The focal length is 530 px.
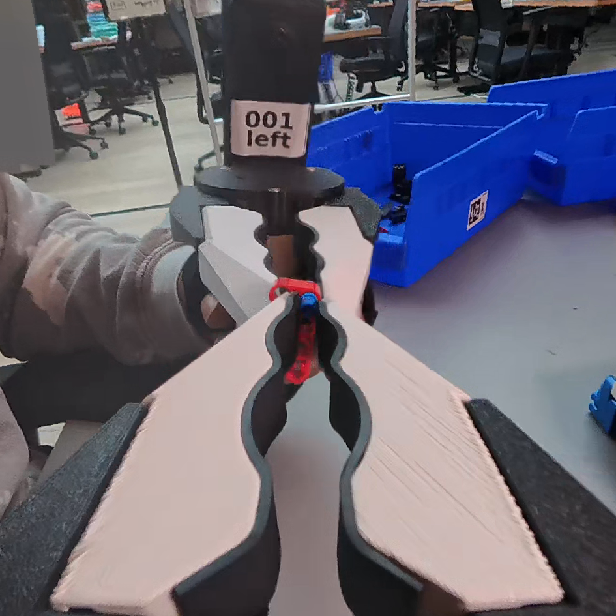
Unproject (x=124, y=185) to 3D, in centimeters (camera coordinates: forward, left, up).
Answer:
(367.3, 125.4, 82.1)

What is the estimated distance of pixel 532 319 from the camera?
406 mm

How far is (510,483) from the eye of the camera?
0.254 feet

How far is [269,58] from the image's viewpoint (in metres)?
0.248

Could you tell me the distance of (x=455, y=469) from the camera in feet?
0.262

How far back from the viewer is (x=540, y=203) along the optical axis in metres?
0.618

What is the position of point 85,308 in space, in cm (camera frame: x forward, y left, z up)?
(37.0, 15.6, -0.1)

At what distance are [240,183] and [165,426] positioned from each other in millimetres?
179

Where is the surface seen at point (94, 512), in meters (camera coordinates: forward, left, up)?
(0.073, 0.030, -0.029)

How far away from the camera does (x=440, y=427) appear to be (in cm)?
8.8

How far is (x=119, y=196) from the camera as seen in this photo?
344.4 cm

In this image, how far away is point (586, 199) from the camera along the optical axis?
1.965 ft

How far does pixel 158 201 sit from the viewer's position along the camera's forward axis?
3263 millimetres
